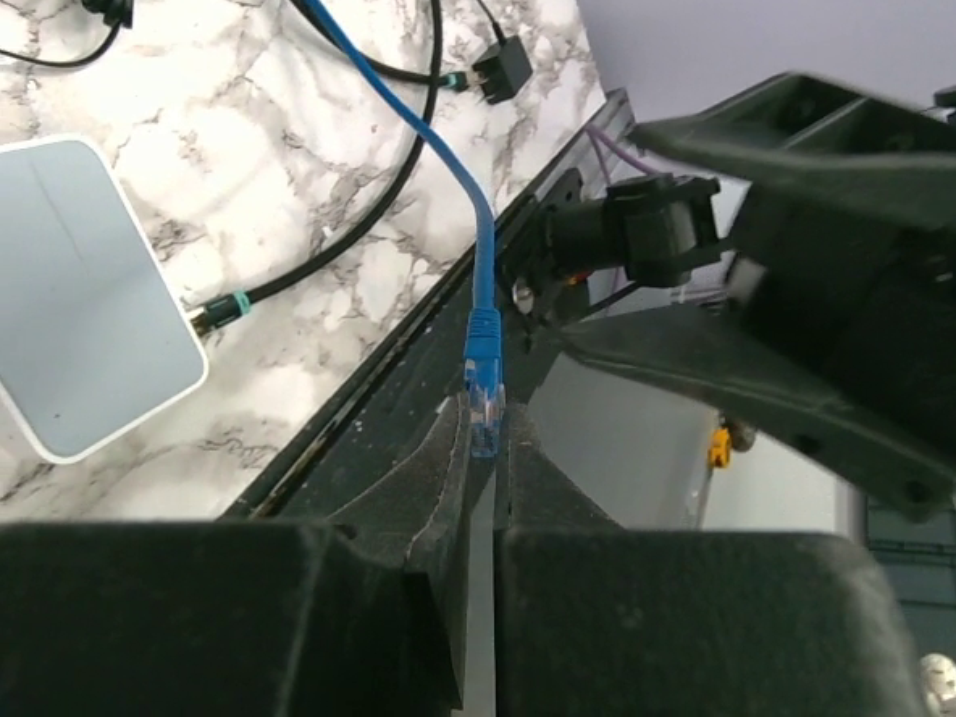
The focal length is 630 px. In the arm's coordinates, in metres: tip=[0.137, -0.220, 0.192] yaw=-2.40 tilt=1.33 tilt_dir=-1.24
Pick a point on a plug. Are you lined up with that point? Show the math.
Plug: pixel (504, 67)
Spot straight below the gripper: (101, 442)
Error right in the picture ≈ 0.236 m
Error up in the picture ≈ 0.298 m
Picture right, in the arm's axes = (cos(yaw), sin(yaw)) = (cos(-2.40), sin(-2.40)) = (-0.737, -0.675)
Picture up, in the arm's axes = (-sin(yaw), cos(yaw)) = (0.675, -0.737)
Move = error right × picture right + error up × picture up = 0.236 × (-0.737, -0.675) + 0.298 × (0.675, -0.737) = (0.027, -0.379) m
Goal = tip + move = (0.137, -0.220) + (0.027, -0.379) = (0.164, -0.599) m
Distance to move = √(0.027² + (-0.379)²) = 0.380 m
Lined up (within 0.02 m)? 0.380 ≥ 0.02, so no
